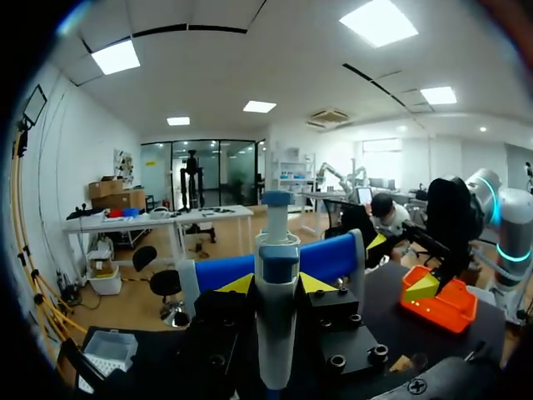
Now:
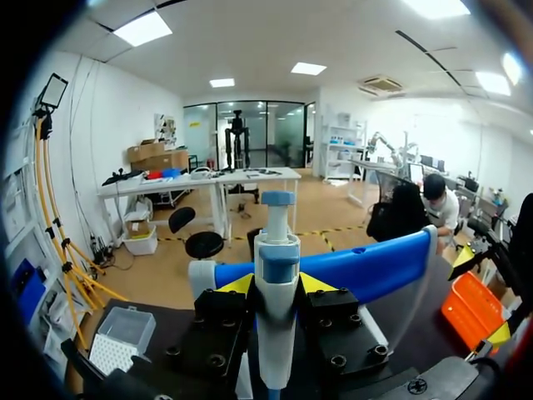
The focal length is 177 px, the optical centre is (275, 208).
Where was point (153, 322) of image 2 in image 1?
[135, 343]
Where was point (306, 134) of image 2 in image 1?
[258, 171]
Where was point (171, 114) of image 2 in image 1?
[130, 151]
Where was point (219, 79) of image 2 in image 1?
[176, 117]
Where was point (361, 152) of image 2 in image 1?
[311, 184]
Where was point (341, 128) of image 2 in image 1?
[291, 163]
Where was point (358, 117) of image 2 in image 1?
[307, 151]
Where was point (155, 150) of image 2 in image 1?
[114, 188]
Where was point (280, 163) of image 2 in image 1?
[233, 202]
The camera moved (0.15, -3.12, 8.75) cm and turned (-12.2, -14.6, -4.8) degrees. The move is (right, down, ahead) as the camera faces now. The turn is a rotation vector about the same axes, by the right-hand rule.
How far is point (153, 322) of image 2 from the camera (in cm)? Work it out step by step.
Same point in image 1: (135, 343)
Lens distortion: too large to triangulate
Estimated depth ~ 26.6 cm
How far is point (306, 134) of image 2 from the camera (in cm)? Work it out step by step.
Same point in image 1: (258, 171)
Lens distortion: too large to triangulate
Estimated depth ~ 542.1 cm
